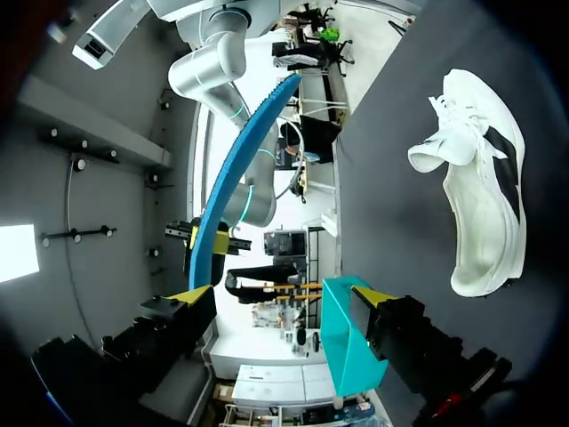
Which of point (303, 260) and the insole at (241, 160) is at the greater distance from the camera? point (303, 260)
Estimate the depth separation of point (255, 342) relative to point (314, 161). approx. 2.9 feet
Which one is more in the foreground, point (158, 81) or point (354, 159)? point (354, 159)
